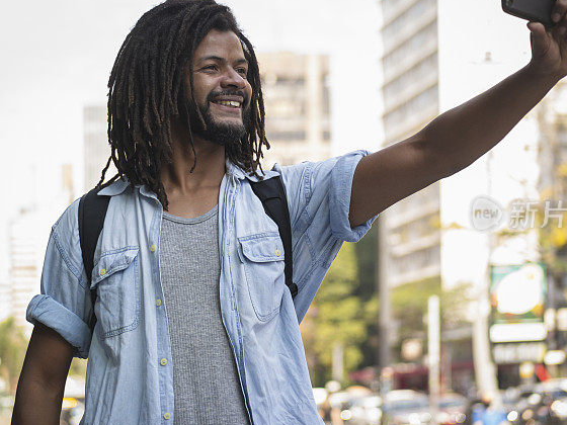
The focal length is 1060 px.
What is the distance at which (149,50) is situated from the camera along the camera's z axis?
6.77 feet

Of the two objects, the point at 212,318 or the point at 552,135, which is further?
the point at 552,135

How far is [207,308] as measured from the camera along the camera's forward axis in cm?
186

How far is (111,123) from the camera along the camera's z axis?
2.15 meters

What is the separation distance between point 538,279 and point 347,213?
32.9 ft

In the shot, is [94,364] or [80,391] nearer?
[94,364]

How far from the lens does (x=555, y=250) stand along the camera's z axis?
44.7 feet

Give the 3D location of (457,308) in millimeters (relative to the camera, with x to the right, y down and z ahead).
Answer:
(8310, 4579, 50431)

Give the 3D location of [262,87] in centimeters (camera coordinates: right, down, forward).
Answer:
(-4, -26, 222)

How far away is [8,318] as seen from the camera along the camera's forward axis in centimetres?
2511

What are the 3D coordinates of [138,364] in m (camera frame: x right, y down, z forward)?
(-0.25, 0.27, 1.84)

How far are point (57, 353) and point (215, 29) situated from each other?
2.28 feet

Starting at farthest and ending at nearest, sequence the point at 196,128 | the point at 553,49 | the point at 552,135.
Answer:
the point at 552,135, the point at 196,128, the point at 553,49

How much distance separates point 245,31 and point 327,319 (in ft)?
183

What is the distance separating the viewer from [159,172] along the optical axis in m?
2.03

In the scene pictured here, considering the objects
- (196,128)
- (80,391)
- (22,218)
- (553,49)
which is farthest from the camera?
(80,391)

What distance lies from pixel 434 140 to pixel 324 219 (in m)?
0.28

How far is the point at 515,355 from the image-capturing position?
49.8 feet

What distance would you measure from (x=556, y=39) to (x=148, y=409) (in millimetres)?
904

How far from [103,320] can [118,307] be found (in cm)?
4

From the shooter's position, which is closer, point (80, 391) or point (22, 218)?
point (22, 218)

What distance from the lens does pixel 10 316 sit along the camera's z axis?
22.2 m

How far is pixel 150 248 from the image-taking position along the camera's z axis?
75.0 inches
